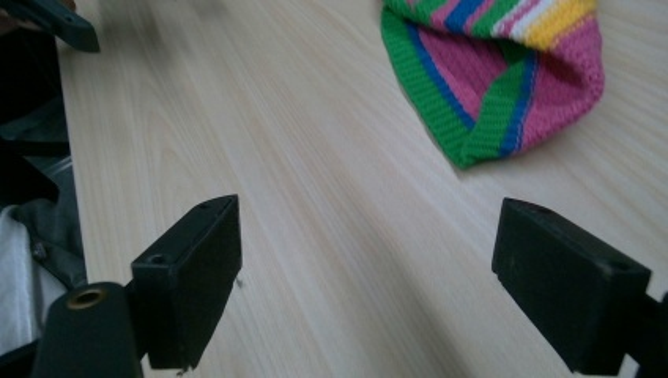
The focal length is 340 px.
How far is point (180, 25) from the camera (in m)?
0.30
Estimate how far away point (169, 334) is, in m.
0.06
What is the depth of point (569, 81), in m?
0.16
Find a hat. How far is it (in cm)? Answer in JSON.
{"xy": [504, 71], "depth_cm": 19.0}
